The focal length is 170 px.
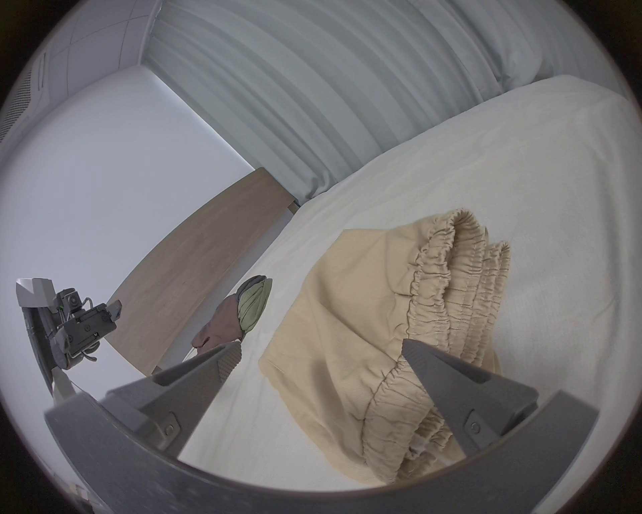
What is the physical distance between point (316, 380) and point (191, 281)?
941 mm

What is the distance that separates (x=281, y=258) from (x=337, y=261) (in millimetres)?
444

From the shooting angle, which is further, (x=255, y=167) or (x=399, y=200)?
(x=255, y=167)

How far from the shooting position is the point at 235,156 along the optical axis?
119.5cm

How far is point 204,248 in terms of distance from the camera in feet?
2.872

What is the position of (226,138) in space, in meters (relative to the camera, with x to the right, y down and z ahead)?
(-0.746, -0.943, 1.110)

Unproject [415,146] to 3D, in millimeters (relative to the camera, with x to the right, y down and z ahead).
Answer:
(382, -447, 571)

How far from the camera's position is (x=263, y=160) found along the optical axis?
116.9 centimetres

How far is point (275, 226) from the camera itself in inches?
48.16

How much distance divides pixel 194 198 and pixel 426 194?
1240 mm

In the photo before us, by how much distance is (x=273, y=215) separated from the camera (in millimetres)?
1218

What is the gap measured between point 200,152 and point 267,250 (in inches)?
37.19

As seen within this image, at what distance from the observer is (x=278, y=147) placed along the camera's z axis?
1075 millimetres

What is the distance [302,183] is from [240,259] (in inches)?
27.19

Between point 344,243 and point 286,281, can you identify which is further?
point 286,281

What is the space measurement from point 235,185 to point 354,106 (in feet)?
2.968

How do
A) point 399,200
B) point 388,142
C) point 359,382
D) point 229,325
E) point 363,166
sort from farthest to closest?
point 363,166, point 388,142, point 229,325, point 399,200, point 359,382

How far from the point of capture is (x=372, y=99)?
26.37 inches

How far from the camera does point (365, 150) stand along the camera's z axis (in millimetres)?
906

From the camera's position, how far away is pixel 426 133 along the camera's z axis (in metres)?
0.617

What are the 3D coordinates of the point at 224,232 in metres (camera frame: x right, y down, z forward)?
(-0.582, -0.151, 0.970)

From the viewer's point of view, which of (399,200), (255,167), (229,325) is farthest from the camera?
(255,167)
